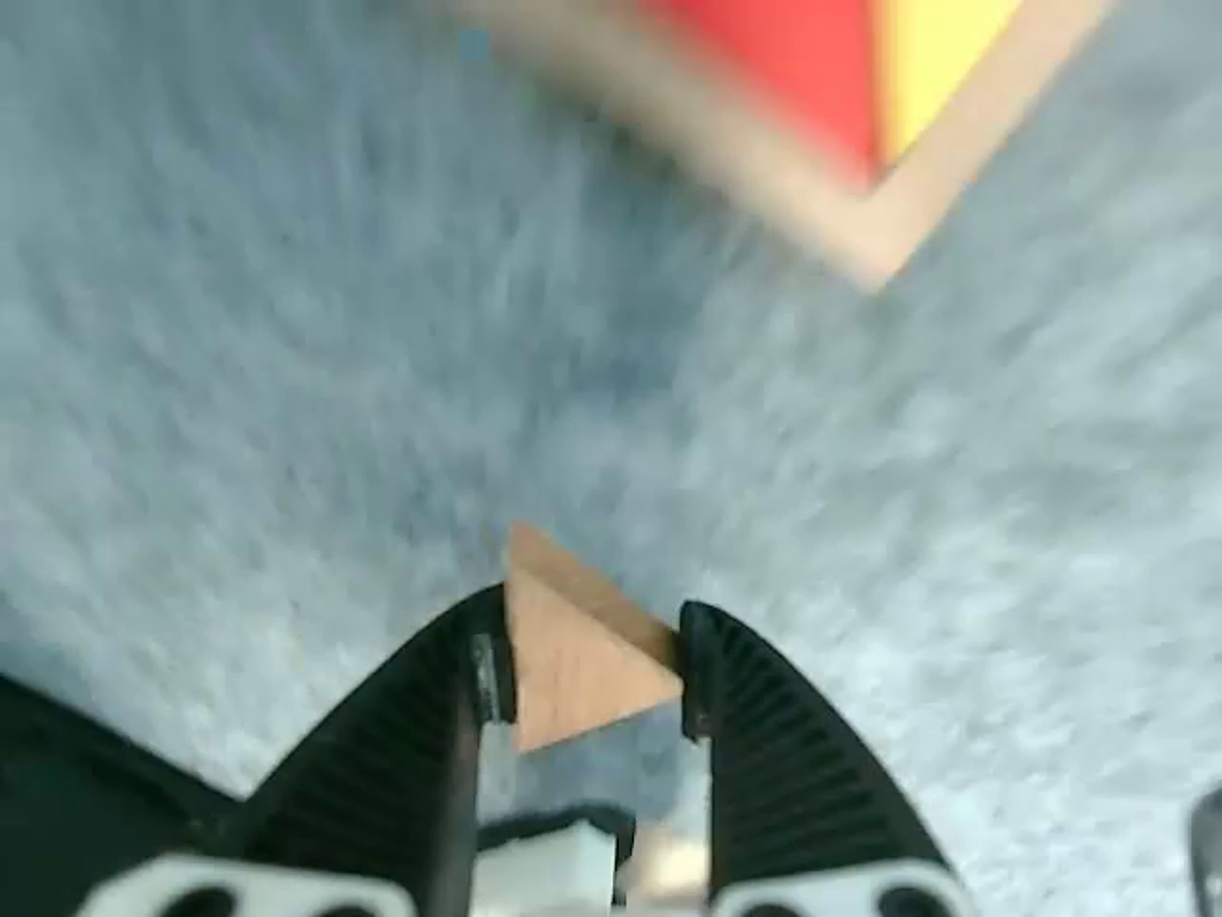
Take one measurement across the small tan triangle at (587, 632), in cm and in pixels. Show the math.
Actual size: about 2.2 cm
Endpoints: (511, 637), (668, 627)
Size in the image = sqrt((668 - 511)^2 + (637 - 627)^2) = 157 px
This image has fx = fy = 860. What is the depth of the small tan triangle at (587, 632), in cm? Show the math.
Depth = focal length * actual size / size in the image = 860 * 2.2 / 157 = 12.1 cm
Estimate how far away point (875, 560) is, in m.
0.156
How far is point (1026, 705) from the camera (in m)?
0.170
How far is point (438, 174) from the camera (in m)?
0.125
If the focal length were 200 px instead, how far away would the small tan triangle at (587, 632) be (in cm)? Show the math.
Depth = focal length * actual size / size in the image = 200 * 2.2 / 157 = 2.8 cm
